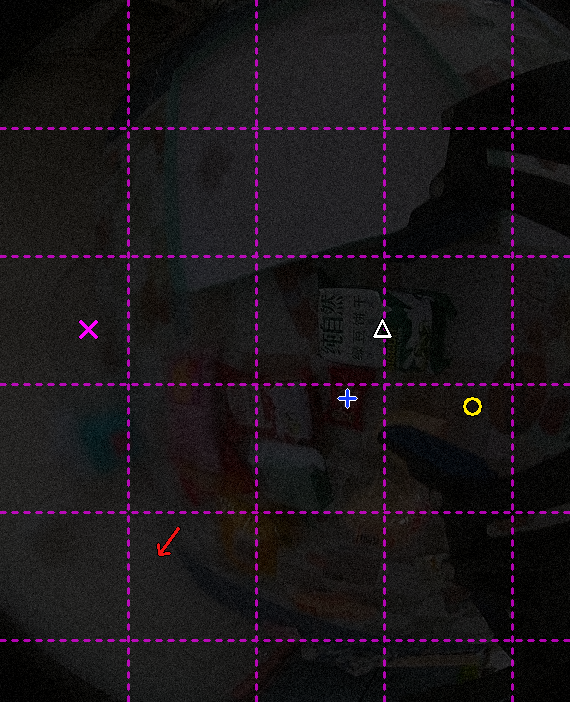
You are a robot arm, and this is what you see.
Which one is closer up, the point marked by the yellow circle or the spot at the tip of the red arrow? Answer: point marked by the yellow circle
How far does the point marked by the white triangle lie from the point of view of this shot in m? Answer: 0.130
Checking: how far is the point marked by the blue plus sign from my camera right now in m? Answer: 0.159
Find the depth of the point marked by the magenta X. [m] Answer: 0.337
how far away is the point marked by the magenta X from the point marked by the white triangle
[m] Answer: 0.454
